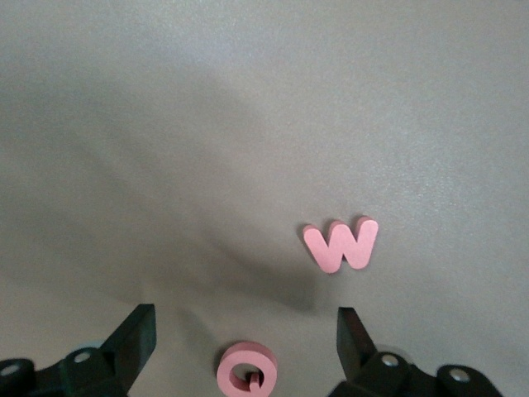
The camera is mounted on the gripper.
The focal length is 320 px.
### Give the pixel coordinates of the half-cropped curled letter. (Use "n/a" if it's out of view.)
(248, 370)

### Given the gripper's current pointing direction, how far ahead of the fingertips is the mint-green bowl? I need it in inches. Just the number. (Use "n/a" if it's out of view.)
n/a

